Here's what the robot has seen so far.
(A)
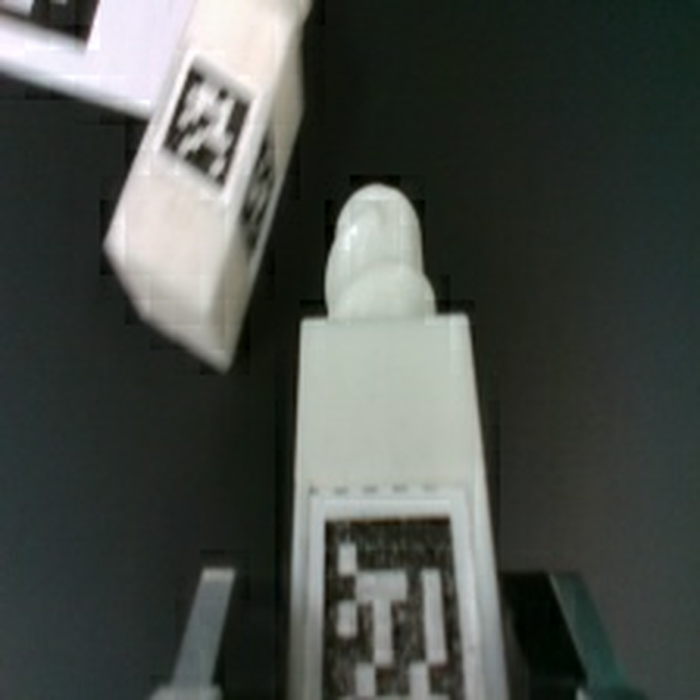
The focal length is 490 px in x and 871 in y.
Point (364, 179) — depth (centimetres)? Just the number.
17.2
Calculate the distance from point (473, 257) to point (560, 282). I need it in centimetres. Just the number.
3.0
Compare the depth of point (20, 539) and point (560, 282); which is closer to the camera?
point (20, 539)
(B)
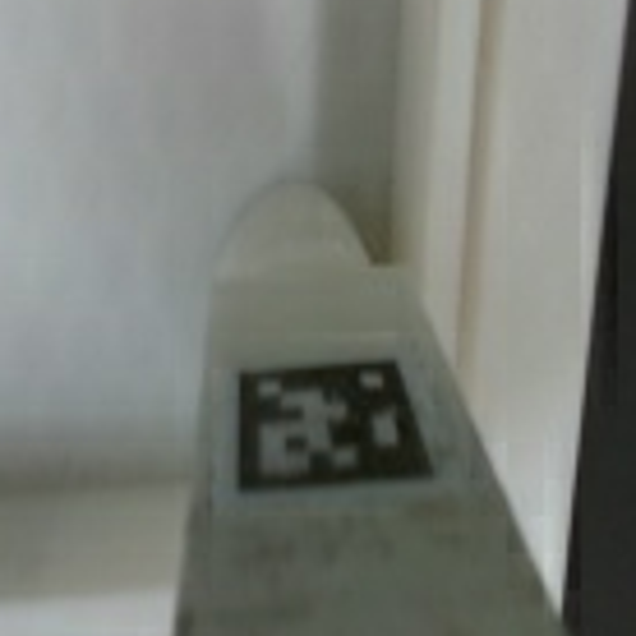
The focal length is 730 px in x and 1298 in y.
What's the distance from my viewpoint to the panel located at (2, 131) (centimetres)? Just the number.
13.3
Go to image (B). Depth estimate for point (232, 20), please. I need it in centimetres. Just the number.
13.6
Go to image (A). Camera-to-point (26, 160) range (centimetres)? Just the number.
16.7
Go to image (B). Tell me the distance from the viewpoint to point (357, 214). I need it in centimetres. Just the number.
14.6
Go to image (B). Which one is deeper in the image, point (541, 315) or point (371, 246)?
point (371, 246)
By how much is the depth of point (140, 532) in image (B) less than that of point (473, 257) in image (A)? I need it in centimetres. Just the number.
2.7
